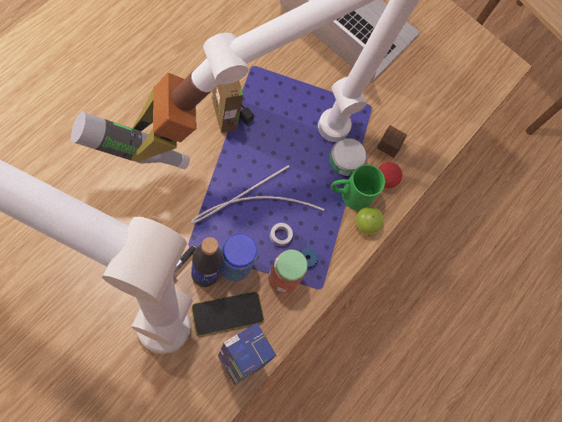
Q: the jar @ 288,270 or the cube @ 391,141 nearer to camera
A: jar
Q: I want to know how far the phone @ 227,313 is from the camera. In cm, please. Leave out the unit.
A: 150
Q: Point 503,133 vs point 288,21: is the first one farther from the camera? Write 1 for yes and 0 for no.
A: 1
